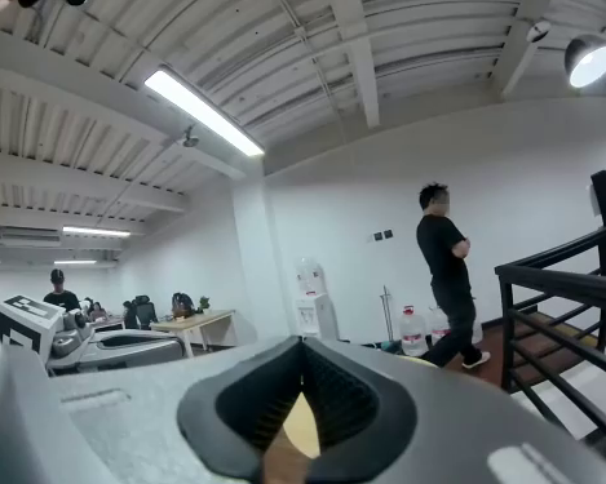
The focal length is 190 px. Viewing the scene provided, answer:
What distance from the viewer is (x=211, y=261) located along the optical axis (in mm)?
2993

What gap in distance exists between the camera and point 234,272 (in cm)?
281.0

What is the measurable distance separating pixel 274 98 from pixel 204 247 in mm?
2430

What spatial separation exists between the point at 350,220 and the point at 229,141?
4.795 ft

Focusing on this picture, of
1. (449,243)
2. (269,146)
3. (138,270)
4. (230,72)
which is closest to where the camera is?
(449,243)

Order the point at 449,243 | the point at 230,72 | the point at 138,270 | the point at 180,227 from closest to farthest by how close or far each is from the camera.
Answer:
1. the point at 449,243
2. the point at 230,72
3. the point at 180,227
4. the point at 138,270

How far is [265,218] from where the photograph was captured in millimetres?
2367

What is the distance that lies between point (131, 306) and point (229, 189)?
11.975 ft

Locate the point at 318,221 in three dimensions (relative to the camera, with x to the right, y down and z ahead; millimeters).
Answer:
(184, -245, 2308)

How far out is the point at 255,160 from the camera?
247.5 centimetres

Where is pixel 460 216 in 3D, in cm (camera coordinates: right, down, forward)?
(161.7, -27.4, 169.6)

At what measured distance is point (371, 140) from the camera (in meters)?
2.056

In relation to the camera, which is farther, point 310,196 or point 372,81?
point 310,196

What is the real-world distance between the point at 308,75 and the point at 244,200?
161.9 centimetres

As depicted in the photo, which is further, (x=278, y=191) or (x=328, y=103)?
(x=278, y=191)

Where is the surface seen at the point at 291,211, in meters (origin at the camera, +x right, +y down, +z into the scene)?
(-0.145, -0.388, 2.438)

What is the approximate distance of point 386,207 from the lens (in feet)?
6.618

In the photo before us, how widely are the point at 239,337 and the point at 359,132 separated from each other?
3.275 metres

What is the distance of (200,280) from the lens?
3.089m

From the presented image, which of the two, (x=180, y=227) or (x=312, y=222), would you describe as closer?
(x=312, y=222)

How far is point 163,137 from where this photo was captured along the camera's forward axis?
4.743 ft

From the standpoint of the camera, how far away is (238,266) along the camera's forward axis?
2784 millimetres

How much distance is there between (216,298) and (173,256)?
135.4 cm
